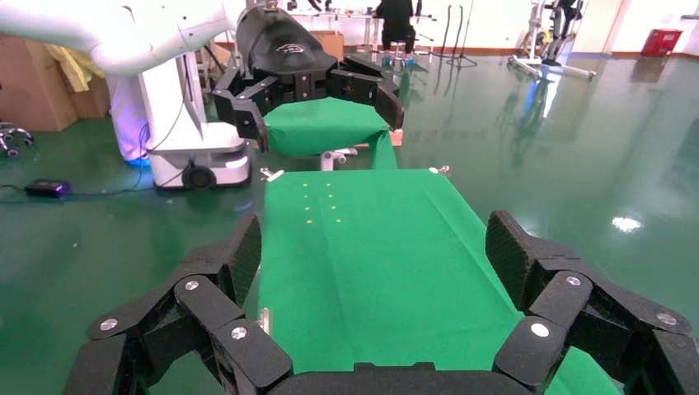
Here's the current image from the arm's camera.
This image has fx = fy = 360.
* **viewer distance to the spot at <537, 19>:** 4.50m
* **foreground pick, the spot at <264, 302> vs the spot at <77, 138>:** the spot at <264, 302>
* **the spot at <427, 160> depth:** 2.48m
